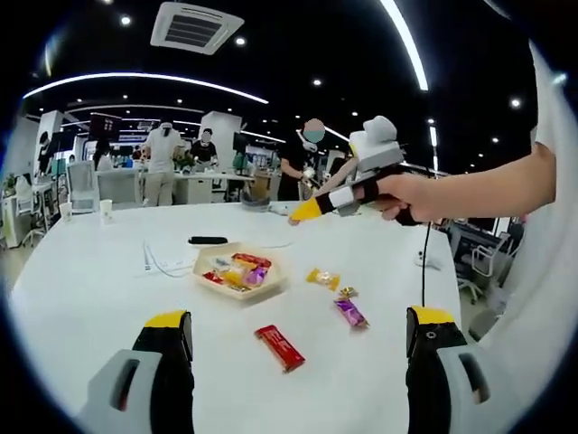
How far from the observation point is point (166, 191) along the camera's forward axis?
6.409ft

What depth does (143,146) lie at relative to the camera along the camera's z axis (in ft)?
5.187

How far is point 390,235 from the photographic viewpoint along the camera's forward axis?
942mm

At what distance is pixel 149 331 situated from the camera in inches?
2.53

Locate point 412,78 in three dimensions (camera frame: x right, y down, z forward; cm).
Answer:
(200.7, -247.8, 209.7)

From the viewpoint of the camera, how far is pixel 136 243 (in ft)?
1.348

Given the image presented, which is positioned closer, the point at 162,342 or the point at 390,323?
the point at 162,342

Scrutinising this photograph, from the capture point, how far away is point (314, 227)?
0.874 m

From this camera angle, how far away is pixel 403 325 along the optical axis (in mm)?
294

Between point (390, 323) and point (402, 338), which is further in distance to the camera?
point (390, 323)

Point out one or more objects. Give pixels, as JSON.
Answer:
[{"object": "white worktop", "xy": [81, 280]}]

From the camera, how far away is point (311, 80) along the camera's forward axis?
3.164m

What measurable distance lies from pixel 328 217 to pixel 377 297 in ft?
2.487

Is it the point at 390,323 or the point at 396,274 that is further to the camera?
the point at 396,274

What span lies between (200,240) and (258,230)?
253 mm

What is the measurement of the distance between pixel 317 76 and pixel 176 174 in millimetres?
3201

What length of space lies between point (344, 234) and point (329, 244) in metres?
0.186

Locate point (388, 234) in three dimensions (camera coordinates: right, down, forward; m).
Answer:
(0.515, 0.065, 0.966)
